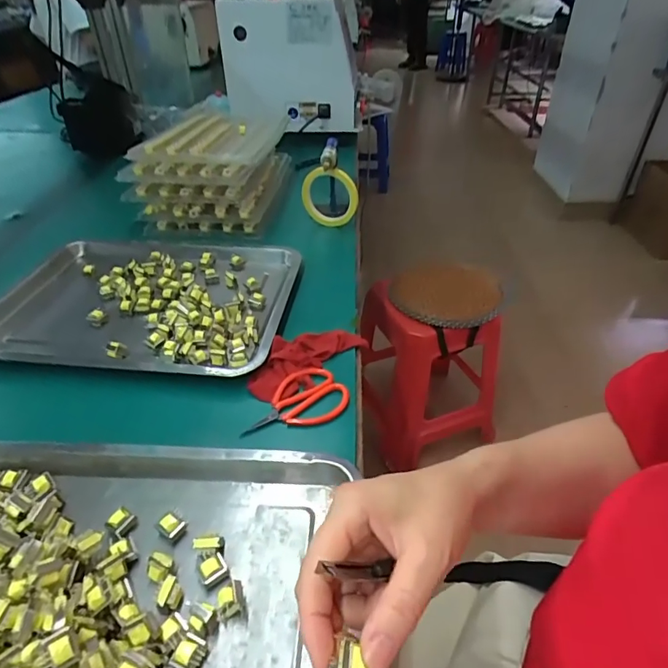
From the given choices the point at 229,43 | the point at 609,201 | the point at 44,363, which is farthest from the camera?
the point at 609,201

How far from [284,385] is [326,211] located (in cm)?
46.5

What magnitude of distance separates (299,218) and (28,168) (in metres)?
0.66

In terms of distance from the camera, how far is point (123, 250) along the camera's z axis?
745 millimetres

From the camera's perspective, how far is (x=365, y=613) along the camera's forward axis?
0.826ft

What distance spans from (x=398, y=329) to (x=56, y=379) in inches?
29.10

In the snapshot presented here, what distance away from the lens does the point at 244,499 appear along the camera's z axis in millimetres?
394

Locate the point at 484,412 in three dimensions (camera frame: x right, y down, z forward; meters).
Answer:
(0.391, 0.203, 1.200)

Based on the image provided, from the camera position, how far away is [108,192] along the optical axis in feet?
3.29

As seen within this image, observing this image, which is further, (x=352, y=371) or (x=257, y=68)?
(x=257, y=68)

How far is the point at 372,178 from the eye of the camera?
8.491 ft

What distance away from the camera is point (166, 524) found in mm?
364

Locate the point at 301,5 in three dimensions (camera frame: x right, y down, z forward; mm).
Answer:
(-68, -680, 958)

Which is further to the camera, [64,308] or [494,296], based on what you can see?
[494,296]

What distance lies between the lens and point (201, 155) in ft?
2.34

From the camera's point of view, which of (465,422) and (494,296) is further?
(465,422)

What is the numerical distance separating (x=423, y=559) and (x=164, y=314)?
1.504 feet

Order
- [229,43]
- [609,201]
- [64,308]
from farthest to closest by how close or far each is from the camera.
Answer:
[609,201] > [229,43] > [64,308]

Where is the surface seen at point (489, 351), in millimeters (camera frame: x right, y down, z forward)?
(385, 43, 1144)

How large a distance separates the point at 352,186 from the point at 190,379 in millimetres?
428

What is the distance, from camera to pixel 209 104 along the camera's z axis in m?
1.14

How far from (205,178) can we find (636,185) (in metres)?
2.02

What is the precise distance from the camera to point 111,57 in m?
1.16
